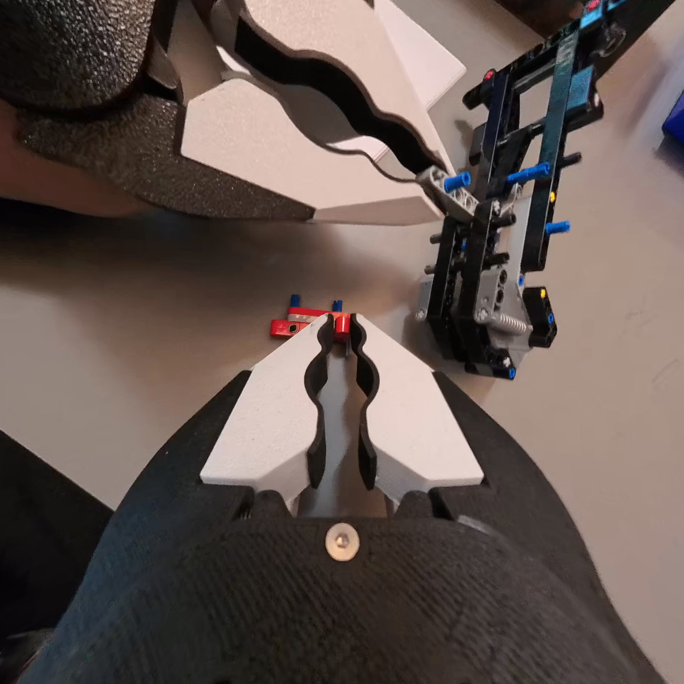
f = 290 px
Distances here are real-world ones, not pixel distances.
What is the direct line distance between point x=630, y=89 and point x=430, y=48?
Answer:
17.0 centimetres
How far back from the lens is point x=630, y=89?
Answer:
23.0 centimetres
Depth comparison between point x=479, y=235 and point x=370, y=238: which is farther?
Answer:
point x=370, y=238
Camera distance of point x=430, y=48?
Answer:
20.6 centimetres
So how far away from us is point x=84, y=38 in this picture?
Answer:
6.3 centimetres
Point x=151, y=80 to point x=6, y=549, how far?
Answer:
27.3 centimetres
